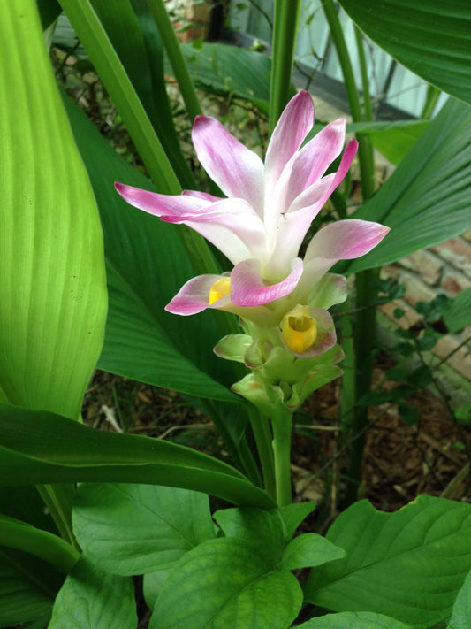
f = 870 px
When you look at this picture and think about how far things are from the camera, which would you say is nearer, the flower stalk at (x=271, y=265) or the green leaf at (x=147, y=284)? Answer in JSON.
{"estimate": "flower stalk"}
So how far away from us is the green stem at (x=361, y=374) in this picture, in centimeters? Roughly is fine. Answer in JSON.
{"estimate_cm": 68}
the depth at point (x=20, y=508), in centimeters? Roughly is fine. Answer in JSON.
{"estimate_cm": 48}
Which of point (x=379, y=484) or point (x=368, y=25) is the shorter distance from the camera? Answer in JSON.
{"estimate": "point (x=368, y=25)"}
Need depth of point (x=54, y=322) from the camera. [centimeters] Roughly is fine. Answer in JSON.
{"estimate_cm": 39}
